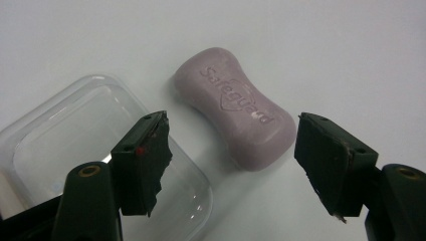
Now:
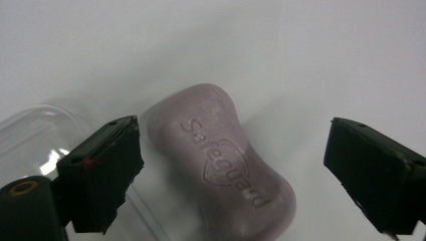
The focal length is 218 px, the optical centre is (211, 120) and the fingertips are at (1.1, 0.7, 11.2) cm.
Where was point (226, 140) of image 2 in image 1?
[234, 80]
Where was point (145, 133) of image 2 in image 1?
[172, 84]
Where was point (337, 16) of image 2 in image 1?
out of view
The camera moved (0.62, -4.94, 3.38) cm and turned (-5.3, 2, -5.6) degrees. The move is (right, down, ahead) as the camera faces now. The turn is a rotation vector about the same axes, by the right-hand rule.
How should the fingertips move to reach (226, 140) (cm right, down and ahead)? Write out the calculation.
Match in image 1: (234, 80)
Lens distortion: small
Corrected for the turn = (234, 80) rotated by (5.3, -2, 5.6) degrees = (232, 61)
Shift in y = 61 - 140 = -79 px
Pixels from centre = 61 - 120 = -59 px
Depth = (focal length * move down - pixels from centre * move ahead) / shift = (218 * (-4.94) - (-59) * 3.38) / (-79) = (-1076.92 - (-199.42)) / (-79) = -877.5 / (-79) = 11.1 cm
Right of the camera = (x - centre x) * depth / focal length = (226 - 211) * 11.1 / 218 = 0.8 cm
Down from the camera = (y - centre y) * depth / focal length = (140 - 120) * 11.1 / 218 = 1.0 cm
From the fingertips = (right, down, depth) - fingertips = (0.8, 1.0, 11.1) - (1.1, 0.7, 11.2) = (-0.3, 0.3, -0.1) cm
Between the fingers? yes
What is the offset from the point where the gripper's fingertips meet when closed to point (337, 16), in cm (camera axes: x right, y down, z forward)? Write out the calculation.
Match in image 1: out of view, so can't triangulate
Estimated depth ~ 17.7 cm
Right of the camera = (x - centre x) * depth / focal length = (337 - 211) * 17.7 / 218 = 10.2 cm
Down from the camera = (y - centre y) * depth / focal length = (16 - 120) * 17.7 / 218 = -8.4 cm
From the fingertips = (right, down, depth) - fingertips = (10.2, -8.4, 17.7) - (1.1, 0.7, 11.2) = (9.1, -9.1, 6.5) cm
Between the fingers? no
